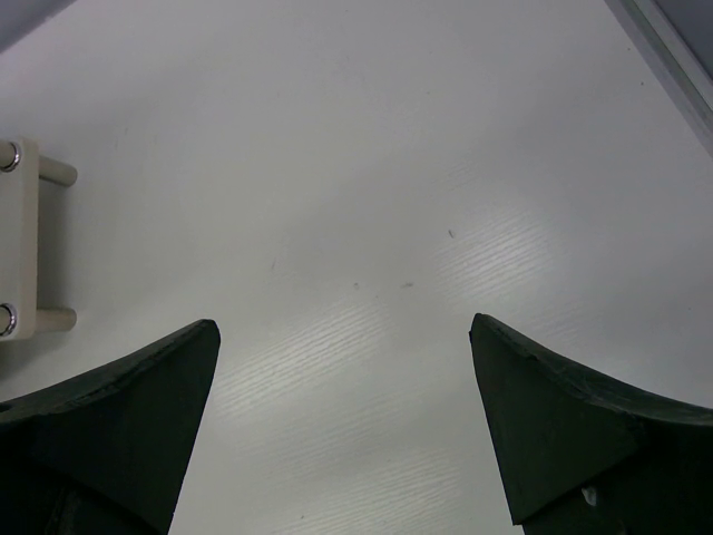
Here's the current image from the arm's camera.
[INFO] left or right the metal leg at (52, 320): left
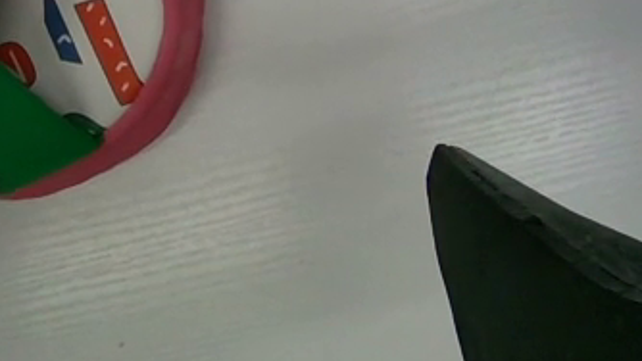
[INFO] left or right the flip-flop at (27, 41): left
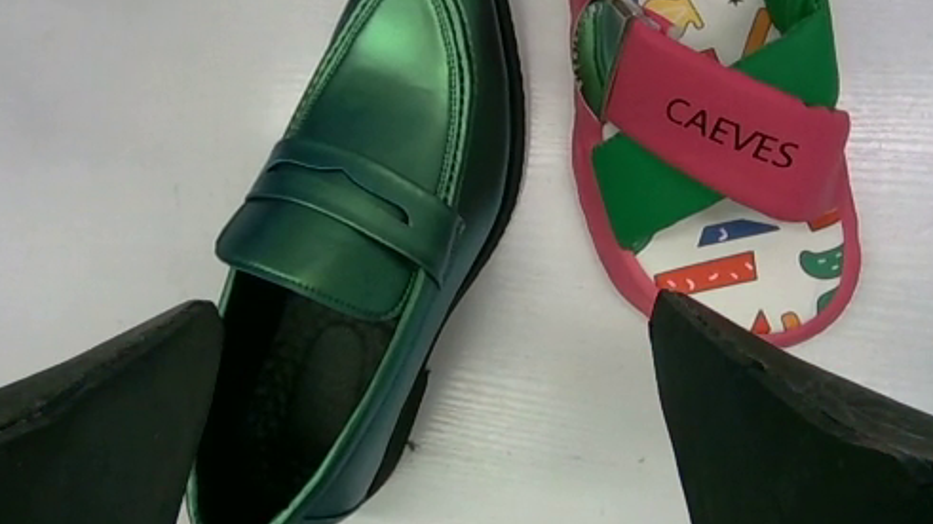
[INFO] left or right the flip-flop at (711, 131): right
